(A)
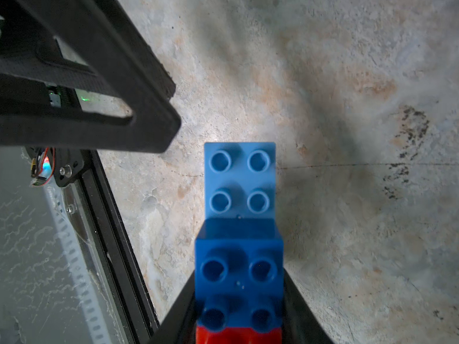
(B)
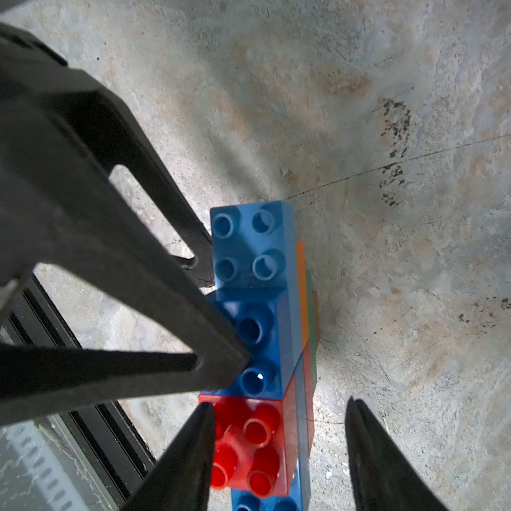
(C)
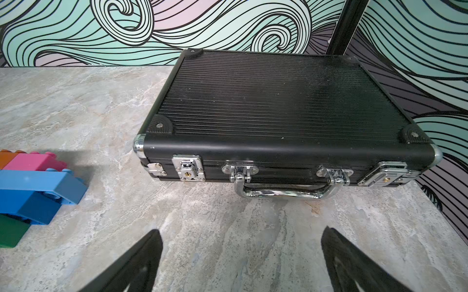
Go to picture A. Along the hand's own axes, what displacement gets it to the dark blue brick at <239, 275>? Right by 0.002 m, up by 0.023 m, back by 0.015 m
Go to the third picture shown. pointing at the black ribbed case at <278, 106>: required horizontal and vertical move Right by 0.048 m, up by 0.038 m
